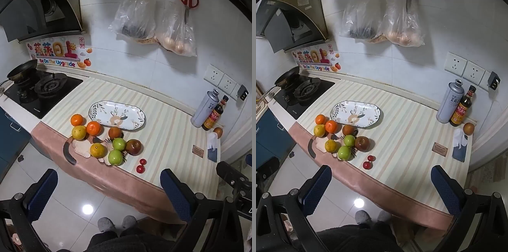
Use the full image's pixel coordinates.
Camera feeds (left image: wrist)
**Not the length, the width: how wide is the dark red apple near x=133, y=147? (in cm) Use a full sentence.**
The dark red apple near x=133, y=147 measures 7.0 centimeters across.

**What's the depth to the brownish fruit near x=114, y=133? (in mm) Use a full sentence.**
In camera coordinates, the brownish fruit near x=114, y=133 has a depth of 521 millimeters.

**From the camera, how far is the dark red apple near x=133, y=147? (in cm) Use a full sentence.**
The dark red apple near x=133, y=147 sits 47.9 centimeters from the camera.

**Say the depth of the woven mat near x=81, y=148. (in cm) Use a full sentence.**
Seen from the camera, the woven mat near x=81, y=148 lies at a depth of 53.5 centimeters.

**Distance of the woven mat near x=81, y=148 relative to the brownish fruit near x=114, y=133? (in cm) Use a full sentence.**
From the brownish fruit near x=114, y=133 to the woven mat near x=81, y=148 it is 15.9 centimeters.

